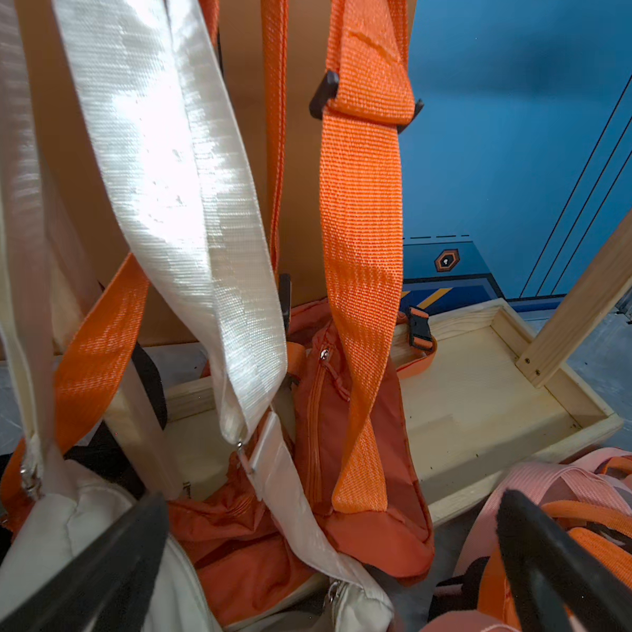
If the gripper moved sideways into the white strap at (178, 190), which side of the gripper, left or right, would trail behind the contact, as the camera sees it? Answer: right
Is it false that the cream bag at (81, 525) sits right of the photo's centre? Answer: yes
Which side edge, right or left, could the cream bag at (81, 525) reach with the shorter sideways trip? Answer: left
